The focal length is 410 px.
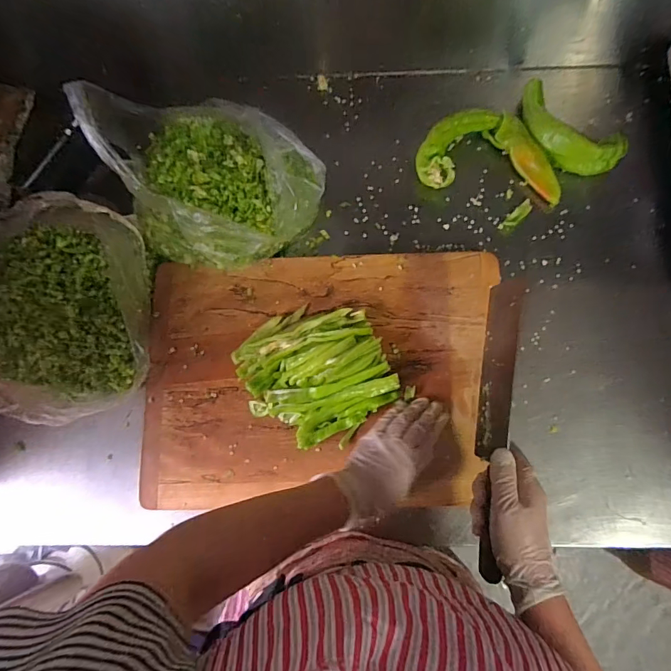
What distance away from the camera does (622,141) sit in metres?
0.571

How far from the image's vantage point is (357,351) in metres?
0.516

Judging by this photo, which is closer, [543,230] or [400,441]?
[400,441]

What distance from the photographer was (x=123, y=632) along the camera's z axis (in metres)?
0.227

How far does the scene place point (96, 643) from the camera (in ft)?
0.720

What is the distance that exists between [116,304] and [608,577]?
1.404 m

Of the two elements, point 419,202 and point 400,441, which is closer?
point 400,441

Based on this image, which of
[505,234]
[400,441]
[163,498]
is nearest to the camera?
[400,441]

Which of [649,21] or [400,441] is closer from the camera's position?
[400,441]

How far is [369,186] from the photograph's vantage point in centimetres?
65.4

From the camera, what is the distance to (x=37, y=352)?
585 mm

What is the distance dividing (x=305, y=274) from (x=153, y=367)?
0.242 m

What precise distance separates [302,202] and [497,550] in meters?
0.448

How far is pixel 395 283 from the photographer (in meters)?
0.570

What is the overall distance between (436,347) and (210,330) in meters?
0.313

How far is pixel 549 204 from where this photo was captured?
1.959 feet

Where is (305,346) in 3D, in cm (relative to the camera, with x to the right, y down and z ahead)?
(-3.6, 1.5, 53.5)

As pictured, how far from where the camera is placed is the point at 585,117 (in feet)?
2.271

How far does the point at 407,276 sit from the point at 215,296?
0.883 feet

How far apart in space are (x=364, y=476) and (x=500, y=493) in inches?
6.13

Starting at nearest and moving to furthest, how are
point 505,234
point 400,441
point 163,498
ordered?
1. point 400,441
2. point 163,498
3. point 505,234

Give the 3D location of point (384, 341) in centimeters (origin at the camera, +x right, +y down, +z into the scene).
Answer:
(6.9, 0.9, 55.3)

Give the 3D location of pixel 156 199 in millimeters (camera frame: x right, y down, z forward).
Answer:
(-223, -171, 567)
